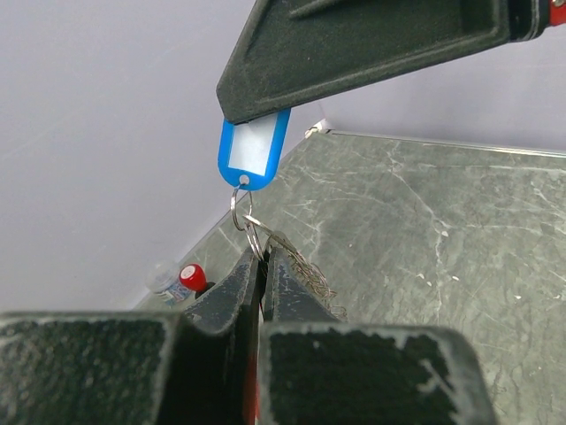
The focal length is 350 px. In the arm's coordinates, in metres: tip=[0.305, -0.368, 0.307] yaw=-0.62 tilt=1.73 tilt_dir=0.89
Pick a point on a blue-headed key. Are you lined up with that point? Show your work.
Blue-headed key: pixel (250, 145)
Going straight down, the gripper lands at: (284, 258)
Error right in the picture ≈ 0.006 m (as if seen from straight overhead; perspective puts the point's pixel left of the landing spot)
Error up in the picture ≈ 0.007 m
Picture right, in the arm's axes = (cos(yaw), sin(yaw)) = (cos(-0.62), sin(-0.62)) = (0.814, -0.581)
Picture up, in the arm's axes = (-sin(yaw), cos(yaw)) = (0.581, 0.814)
Move = error right · picture right + error up · picture up = 0.006 · (0.814, -0.581) + 0.007 · (0.581, 0.814) = (0.009, 0.002) m
Goal = tip + move = (0.305, -0.368) + (0.009, 0.002) = (0.314, -0.366) m
Distance to move = √(0.009² + 0.002²) = 0.009 m
Lined up (within 0.02 m)? 0.009 < 0.02, so yes
